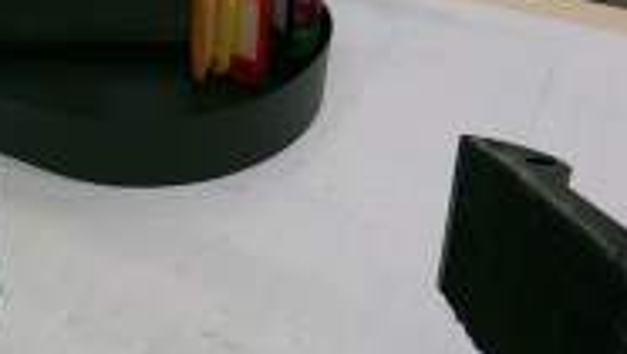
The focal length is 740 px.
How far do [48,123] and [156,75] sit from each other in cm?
8.5

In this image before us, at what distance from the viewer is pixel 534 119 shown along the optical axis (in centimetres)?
32.9

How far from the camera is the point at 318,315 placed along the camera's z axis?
229 mm

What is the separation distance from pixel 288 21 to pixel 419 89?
66 mm

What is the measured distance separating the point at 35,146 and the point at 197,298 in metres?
0.093

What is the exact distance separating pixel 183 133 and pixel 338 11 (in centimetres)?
16.6

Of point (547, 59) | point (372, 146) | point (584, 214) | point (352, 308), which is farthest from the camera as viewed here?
point (547, 59)

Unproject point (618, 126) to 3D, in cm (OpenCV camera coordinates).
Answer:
(12.0, -1.9, 33.0)

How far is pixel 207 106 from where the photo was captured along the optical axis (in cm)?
31.6

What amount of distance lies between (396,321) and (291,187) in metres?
0.070

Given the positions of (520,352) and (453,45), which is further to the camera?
(453,45)

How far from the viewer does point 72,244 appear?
241 mm

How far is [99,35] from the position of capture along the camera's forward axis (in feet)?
1.096

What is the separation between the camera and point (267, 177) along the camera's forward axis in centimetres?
28.1

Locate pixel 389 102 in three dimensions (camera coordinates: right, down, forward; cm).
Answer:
(3.0, -3.1, 32.9)

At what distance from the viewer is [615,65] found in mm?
371

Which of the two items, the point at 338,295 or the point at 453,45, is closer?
the point at 338,295

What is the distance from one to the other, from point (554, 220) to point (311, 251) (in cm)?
16.2

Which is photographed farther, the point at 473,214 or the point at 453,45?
the point at 453,45

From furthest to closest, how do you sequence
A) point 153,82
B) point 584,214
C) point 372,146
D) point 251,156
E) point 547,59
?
1. point 547,59
2. point 153,82
3. point 372,146
4. point 251,156
5. point 584,214

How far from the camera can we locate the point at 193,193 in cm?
26.9

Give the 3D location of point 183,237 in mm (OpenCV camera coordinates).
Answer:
(-45, 21, 250)

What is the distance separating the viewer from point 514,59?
1.212ft
